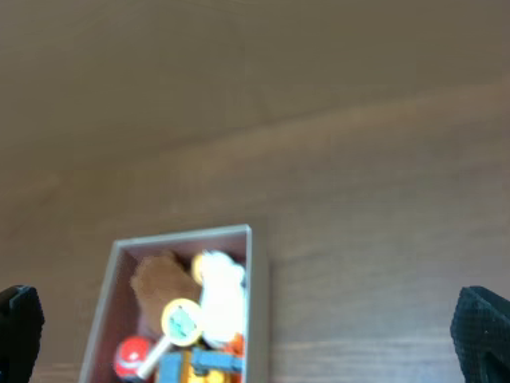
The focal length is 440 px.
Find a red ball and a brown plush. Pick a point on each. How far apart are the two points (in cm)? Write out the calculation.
Red ball: pixel (133, 348), depth ~ 51.4 cm
Brown plush: pixel (162, 283), depth ~ 53.3 cm
Offset in the image plane ~ 8.0 cm
Depth offset = 53.3 - 51.4 = 1.9 cm
Total distance = sqrt(offset in the image plane**2 + depth offset**2) = sqrt(8.0**2 + 1.9**2) = 8.2 cm
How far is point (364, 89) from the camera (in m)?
0.696
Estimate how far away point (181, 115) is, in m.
0.747
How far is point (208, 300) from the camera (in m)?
0.512
